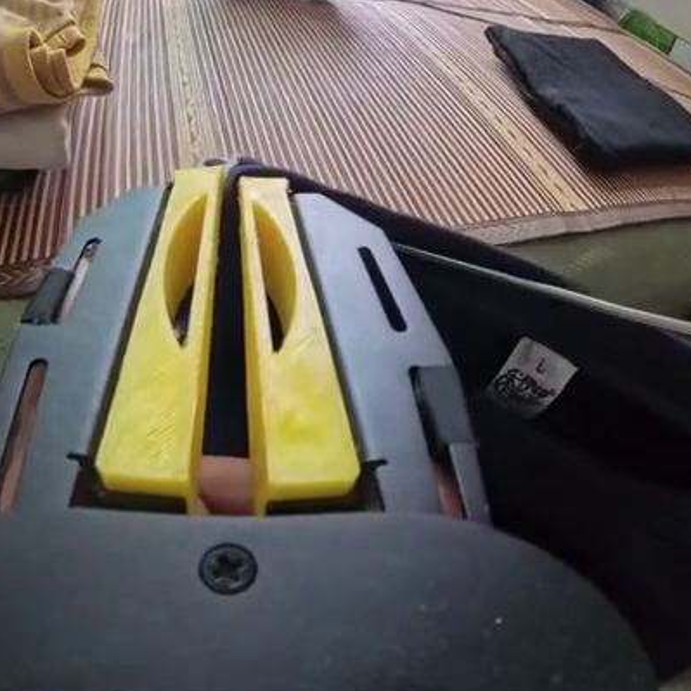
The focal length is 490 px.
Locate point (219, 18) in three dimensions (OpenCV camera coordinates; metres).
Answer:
(-0.174, -0.479, 0.589)

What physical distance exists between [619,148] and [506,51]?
240 mm

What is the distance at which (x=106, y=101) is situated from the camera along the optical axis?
1.365 feet

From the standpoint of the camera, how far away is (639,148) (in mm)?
561

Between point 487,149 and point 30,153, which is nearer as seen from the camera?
point 30,153

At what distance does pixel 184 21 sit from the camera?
1.840 ft

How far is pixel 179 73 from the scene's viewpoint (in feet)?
1.56

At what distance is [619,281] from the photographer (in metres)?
0.53

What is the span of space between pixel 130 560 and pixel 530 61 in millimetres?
775

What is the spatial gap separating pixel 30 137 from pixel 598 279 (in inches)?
22.31

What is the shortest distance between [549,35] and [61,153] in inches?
31.96

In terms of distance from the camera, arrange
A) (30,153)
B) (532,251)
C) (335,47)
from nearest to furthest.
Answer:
1. (30,153)
2. (532,251)
3. (335,47)

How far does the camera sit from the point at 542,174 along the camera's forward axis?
533mm

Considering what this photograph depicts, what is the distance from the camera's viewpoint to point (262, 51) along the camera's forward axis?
558 millimetres

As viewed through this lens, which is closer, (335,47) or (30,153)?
(30,153)

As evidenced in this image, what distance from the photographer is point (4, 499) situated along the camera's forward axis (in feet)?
0.20

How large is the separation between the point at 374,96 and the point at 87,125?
0.35 meters

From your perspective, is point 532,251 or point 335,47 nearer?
point 532,251

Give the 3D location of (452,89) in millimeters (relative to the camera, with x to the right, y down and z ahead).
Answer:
(162, -338, 605)

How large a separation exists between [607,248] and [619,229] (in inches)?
1.30

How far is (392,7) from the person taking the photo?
77.1 centimetres

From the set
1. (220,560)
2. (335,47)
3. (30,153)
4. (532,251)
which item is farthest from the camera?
(335,47)

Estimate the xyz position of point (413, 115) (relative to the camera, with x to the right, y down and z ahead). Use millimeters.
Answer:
(91, -270, 545)
